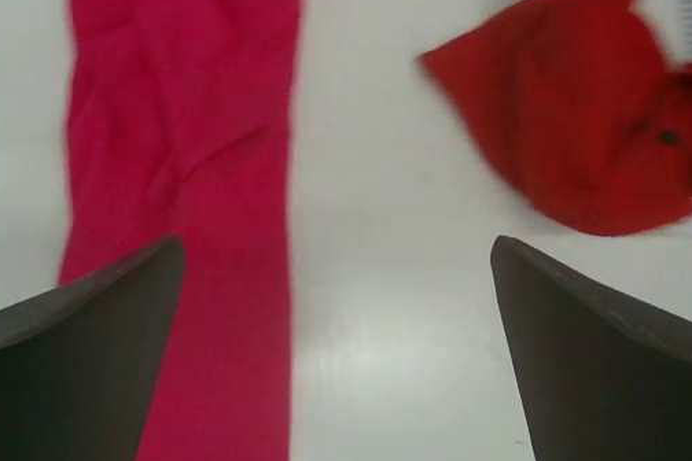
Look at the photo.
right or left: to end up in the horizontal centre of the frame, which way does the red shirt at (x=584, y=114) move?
left

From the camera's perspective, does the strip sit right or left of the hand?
left

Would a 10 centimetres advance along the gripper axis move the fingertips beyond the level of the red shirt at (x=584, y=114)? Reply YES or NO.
NO

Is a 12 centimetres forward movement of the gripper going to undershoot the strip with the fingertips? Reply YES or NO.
YES

